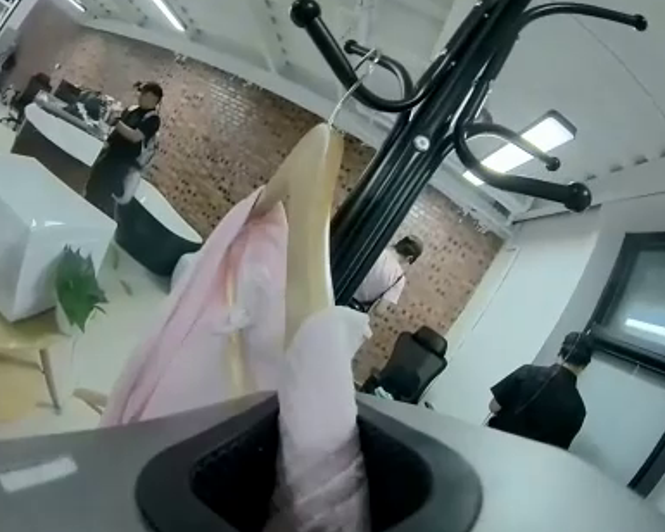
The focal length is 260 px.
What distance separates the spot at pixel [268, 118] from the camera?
2.83 m.
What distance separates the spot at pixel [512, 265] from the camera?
2.38 m.
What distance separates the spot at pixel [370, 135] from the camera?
2.67 m.
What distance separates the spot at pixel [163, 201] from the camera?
2.82 m.
